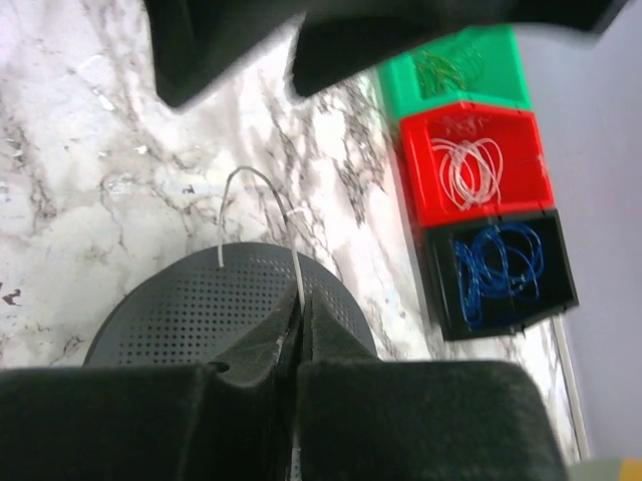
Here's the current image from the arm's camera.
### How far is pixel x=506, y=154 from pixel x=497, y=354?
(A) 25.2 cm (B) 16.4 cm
(A) 25.2 cm

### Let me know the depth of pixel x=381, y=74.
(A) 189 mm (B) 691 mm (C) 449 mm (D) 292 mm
(C) 449 mm

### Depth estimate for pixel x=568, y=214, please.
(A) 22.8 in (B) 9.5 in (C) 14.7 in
(A) 22.8 in

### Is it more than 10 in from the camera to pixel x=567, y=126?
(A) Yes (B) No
(A) Yes

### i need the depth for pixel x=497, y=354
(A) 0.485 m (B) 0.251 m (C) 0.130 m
(A) 0.485 m

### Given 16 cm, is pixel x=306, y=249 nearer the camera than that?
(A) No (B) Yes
(A) No

